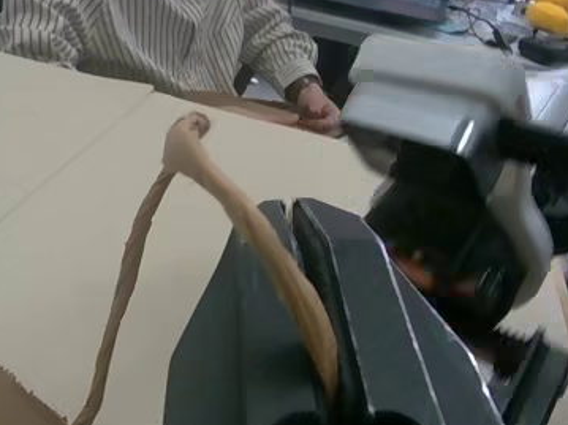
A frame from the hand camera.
How far from the camera would you say the surface at <451, 365> is? Answer: 2.6 in
The surface at <443, 152> closer than the surface at <288, 29>? Write 1 for yes and 0 for no. Answer: 1
So how far away from us is the surface at <302, 302> in this picture? Answer: 2.6 in
Distance of the surface at <195, 340> relative to the surface at <451, 365>? Answer: 1.0 in
Would you say the surface at <386, 270> is behind the surface at <165, 97>, depth-wise, from the camera's view? Write 1 for yes and 0 for no. Answer: 0
